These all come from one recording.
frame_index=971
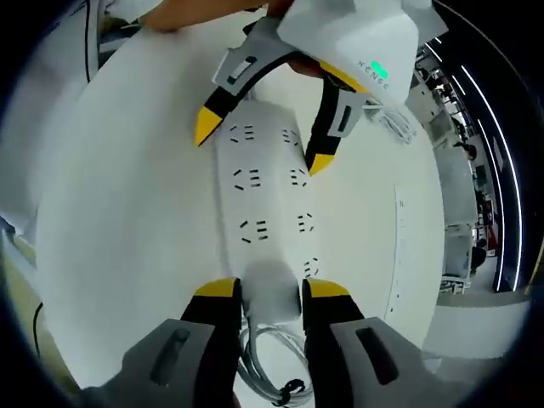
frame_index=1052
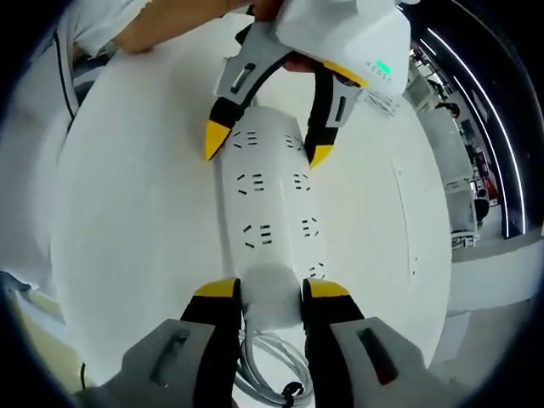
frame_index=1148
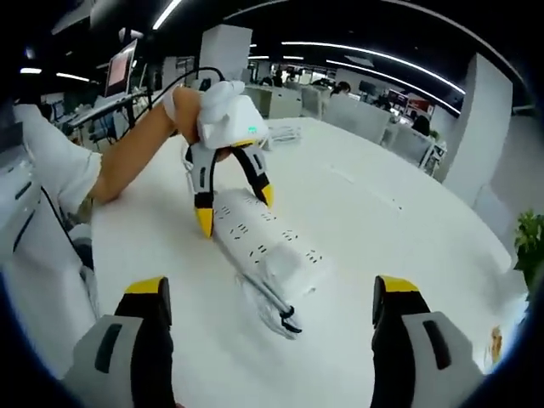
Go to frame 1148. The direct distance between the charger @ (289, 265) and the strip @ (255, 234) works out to 6 cm.
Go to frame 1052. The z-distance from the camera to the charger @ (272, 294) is 9 cm.
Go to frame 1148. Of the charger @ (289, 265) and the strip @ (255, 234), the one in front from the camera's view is the charger.
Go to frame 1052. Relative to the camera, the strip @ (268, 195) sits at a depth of 15 cm.
